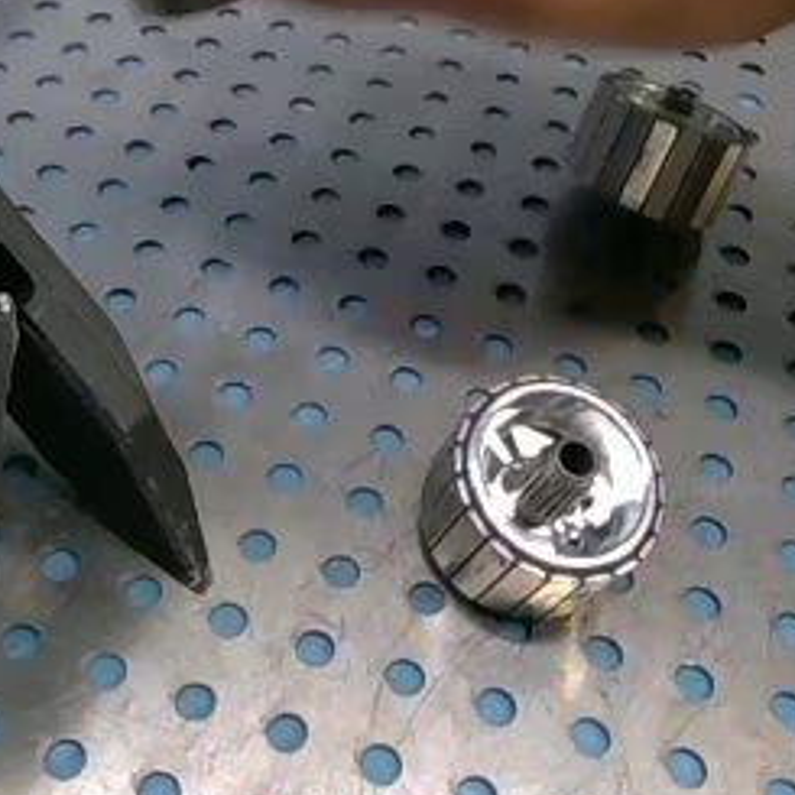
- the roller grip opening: 0.042 m
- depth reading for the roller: 0.203 m
